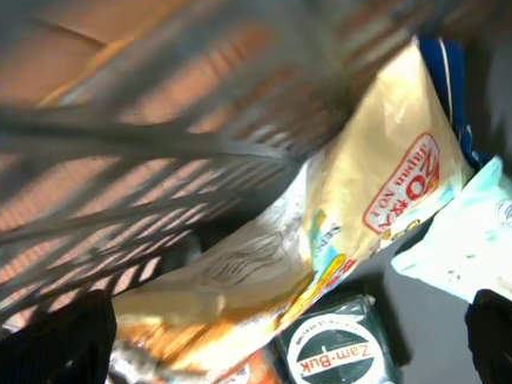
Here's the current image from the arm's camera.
How far would my fingertips travel in a straight line to get to the round green Zam-Buk tin at (337,347)? -> My estimate: 15.0 centimetres.
remaining TCP advance to the yellow packet at (379,188)? -> Around 4.5 centimetres to go.
how far to strafe and how far to raise or lower to aim at the yellow packet at (379,188) -> Shift 3.3 centimetres to the right and 1.1 centimetres up.
